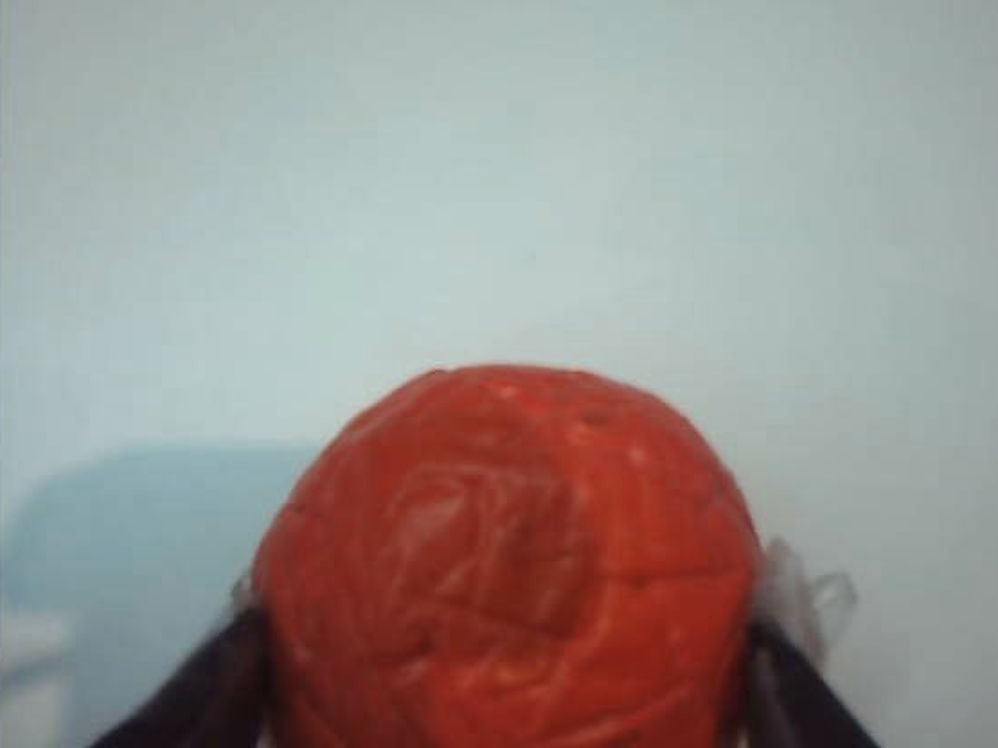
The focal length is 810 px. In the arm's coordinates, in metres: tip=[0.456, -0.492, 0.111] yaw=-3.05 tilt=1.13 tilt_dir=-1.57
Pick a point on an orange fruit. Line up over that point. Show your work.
Orange fruit: at (506, 560)
Spot straight below the gripper: (500, 645)
Error right in the image ≈ -0.002 m
Error up in the image ≈ 0.003 m
Image right, in the arm's axes = (cos(yaw), sin(yaw)) = (cos(-3.05), sin(-3.05)) = (-0.996, -0.091)
Image up, in the arm's axes = (-sin(yaw), cos(yaw)) = (0.091, -0.996)
Move = error right · image right + error up · image up = -0.002 · (-0.996, -0.091) + 0.003 · (0.091, -0.996) = (0.002, -0.003) m
Target = tip + move = (0.456, -0.492) + (0.002, -0.003) = (0.458, -0.495) m
Length of the move = √(0.002² + (-0.003)²) = 0.004 m
Already lined up (within 0.02 m)? 0.004 < 0.02, so yes
